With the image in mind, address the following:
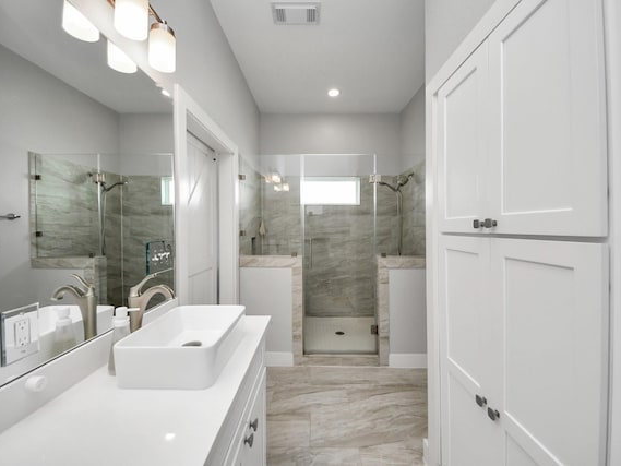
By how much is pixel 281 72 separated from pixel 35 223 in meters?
2.59

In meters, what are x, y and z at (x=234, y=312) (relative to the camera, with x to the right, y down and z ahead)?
(-0.34, 0.36, 1.31)

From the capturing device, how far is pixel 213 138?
81.5 inches

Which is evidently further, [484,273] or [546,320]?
[484,273]

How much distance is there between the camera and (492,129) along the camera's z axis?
0.98 meters

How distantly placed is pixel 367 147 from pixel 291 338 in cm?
254

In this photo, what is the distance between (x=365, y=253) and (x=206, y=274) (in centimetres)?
156

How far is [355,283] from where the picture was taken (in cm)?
308

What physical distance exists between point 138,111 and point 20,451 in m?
1.15

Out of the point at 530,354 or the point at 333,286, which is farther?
the point at 333,286

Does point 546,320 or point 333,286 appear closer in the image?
point 546,320

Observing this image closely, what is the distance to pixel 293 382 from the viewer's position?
2.62m

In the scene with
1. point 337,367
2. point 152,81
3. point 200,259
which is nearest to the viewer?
point 152,81

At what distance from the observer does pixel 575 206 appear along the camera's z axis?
691mm

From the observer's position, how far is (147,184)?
4.34 feet

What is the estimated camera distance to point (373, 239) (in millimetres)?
3044

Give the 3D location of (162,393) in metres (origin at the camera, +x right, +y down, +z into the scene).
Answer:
(-0.41, 0.44, 0.81)

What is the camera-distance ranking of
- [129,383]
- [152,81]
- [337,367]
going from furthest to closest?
[337,367] → [152,81] → [129,383]

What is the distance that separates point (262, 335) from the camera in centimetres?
131

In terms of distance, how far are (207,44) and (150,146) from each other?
1044 millimetres

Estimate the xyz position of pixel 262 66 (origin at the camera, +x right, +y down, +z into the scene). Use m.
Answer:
(-0.45, -1.54, 2.72)

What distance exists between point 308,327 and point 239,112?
224cm

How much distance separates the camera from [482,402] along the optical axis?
1.06 m
